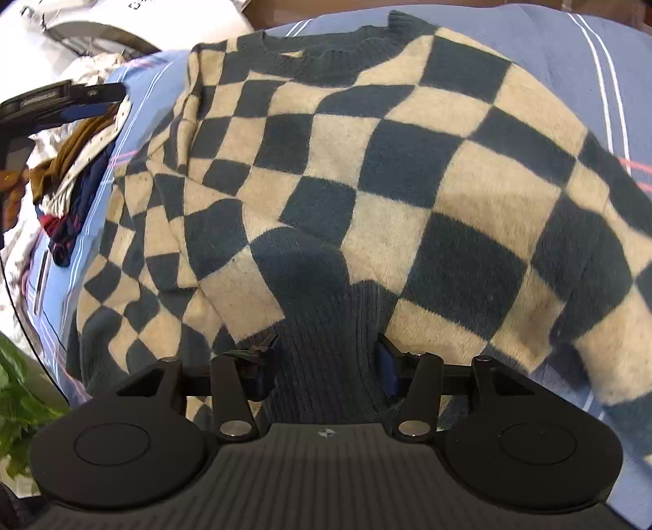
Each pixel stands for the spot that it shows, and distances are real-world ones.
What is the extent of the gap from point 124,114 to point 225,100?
0.376 metres

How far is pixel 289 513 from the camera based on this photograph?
35 mm

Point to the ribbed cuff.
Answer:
(326, 347)

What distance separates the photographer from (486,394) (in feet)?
0.212

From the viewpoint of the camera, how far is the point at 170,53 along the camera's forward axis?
1.740 feet

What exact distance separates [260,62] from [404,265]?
0.268 metres

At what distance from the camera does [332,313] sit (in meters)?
0.137

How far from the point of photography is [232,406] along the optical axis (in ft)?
0.209

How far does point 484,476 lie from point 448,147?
15.8cm

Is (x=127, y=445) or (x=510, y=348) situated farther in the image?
(x=510, y=348)

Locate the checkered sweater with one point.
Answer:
(408, 184)

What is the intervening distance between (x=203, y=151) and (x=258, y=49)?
0.456 feet

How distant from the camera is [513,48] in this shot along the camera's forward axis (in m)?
0.167

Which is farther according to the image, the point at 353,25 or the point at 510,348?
the point at 353,25

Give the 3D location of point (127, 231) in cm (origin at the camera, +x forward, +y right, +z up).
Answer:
(29.3, -22.9, 4.0)

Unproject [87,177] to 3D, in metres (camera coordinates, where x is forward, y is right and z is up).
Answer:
(0.424, -0.456, 0.167)

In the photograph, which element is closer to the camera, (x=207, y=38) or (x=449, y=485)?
(x=449, y=485)

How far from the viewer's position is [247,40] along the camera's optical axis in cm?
28.3

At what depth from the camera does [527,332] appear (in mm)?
112
